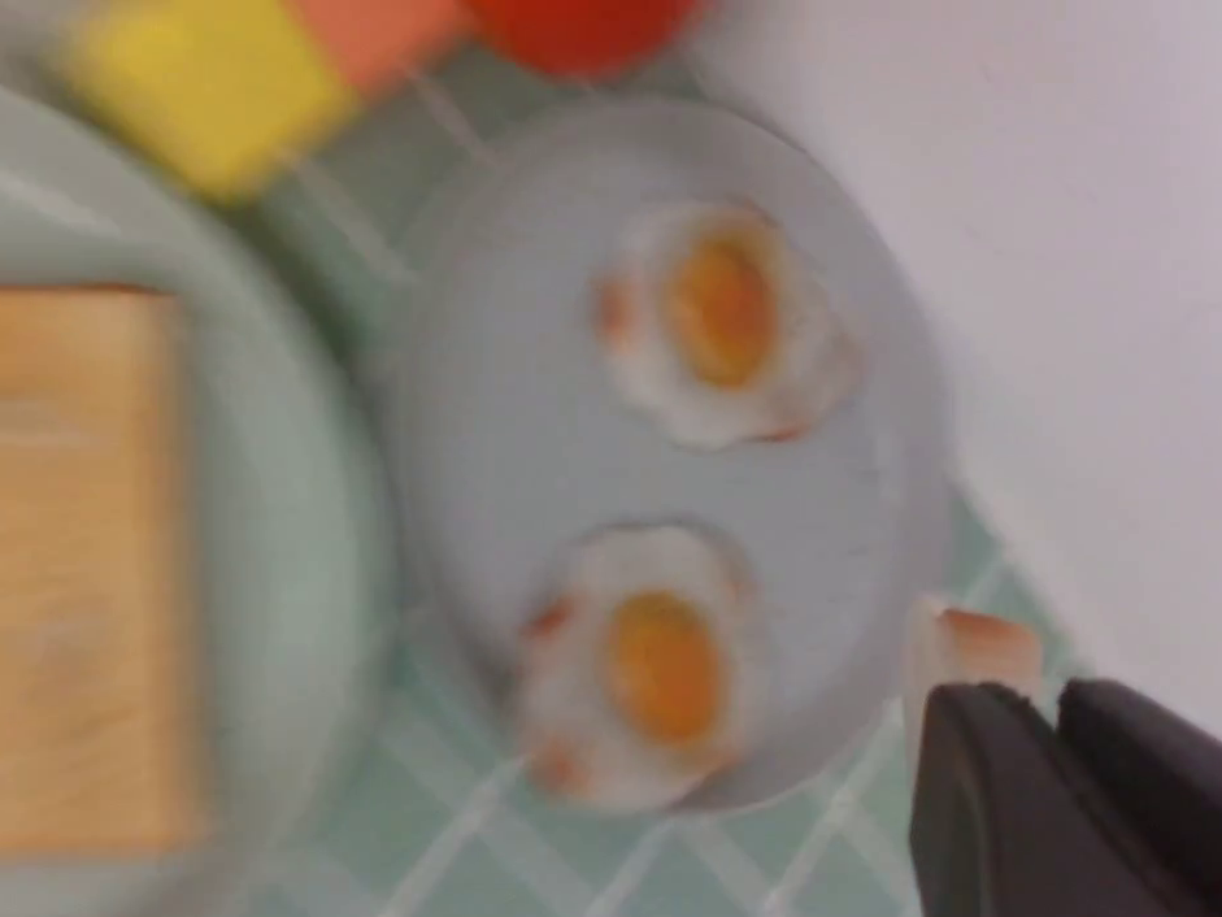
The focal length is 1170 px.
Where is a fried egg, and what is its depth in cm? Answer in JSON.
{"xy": [643, 644], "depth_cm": 30.8}
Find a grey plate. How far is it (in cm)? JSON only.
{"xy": [533, 463], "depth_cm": 30.1}
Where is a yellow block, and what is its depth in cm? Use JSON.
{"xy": [204, 73], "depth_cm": 22.4}
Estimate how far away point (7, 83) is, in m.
0.242
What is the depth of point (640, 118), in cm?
30.1
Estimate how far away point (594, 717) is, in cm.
30.0
